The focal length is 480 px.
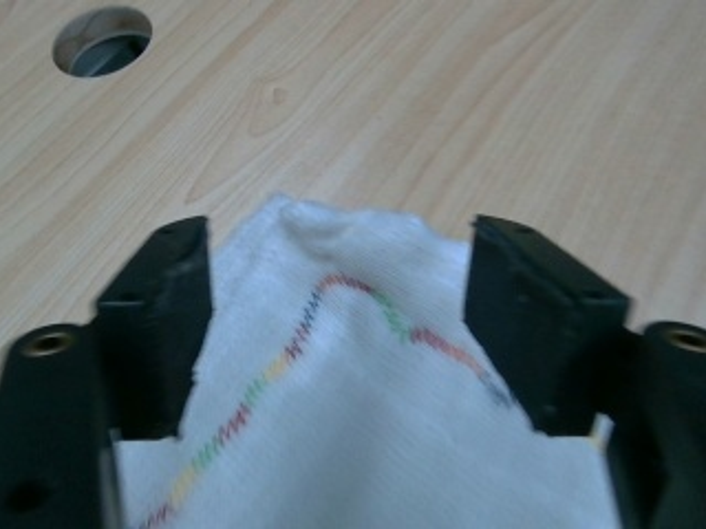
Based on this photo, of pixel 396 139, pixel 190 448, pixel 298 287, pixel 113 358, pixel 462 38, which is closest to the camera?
pixel 113 358

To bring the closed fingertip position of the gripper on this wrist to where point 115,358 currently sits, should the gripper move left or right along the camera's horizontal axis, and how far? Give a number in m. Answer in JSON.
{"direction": "left", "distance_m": 0.037}

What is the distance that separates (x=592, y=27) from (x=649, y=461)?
0.212 m

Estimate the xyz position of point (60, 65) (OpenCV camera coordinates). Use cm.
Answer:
(-14.0, -9.6, 21.5)

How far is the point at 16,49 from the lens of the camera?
21.7 centimetres

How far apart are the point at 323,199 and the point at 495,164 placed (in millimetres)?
67

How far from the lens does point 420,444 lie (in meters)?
0.144

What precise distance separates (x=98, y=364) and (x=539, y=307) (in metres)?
0.070

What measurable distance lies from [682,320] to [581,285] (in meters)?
0.112

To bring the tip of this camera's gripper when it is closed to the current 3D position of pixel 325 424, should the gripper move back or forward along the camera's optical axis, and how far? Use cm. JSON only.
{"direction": "forward", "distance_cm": 3.3}

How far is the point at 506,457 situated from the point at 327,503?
0.175 ft

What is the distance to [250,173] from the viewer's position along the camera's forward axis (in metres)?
0.186

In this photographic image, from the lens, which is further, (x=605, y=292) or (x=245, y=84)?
(x=245, y=84)

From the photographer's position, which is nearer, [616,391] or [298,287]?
[616,391]

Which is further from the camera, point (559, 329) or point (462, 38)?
point (462, 38)

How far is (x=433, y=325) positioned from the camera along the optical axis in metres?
0.160

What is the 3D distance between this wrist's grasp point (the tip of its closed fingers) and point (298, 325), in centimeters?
5.2

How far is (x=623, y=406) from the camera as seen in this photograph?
76 millimetres

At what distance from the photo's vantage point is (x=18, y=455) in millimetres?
49

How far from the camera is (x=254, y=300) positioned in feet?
0.535

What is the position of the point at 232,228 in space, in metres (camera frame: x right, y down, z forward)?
(-0.045, -0.014, 0.176)

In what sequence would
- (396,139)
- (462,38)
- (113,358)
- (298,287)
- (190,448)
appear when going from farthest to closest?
(462,38)
(396,139)
(298,287)
(190,448)
(113,358)

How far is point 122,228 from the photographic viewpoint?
176mm

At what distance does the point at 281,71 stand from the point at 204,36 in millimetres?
46

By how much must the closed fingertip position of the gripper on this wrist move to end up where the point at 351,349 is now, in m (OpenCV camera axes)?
(0.000, 0.021, 0.044)

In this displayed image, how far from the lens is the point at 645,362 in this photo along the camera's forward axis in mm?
72

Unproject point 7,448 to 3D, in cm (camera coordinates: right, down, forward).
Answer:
(-3.9, 2.1, 5.0)
